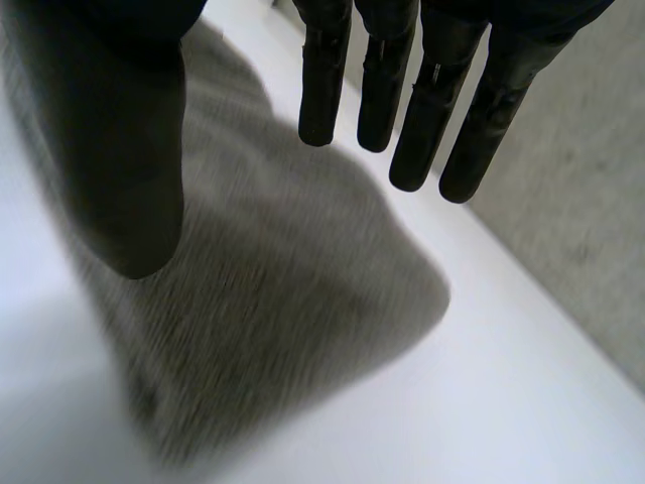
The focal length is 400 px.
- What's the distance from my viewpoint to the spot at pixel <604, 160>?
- 52.5 centimetres.
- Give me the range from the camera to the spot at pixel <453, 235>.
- 50.2 centimetres.
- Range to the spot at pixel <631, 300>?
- 51.7 centimetres.
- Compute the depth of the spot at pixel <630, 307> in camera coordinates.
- 51.8 centimetres.
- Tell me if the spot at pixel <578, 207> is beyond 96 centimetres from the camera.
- No.
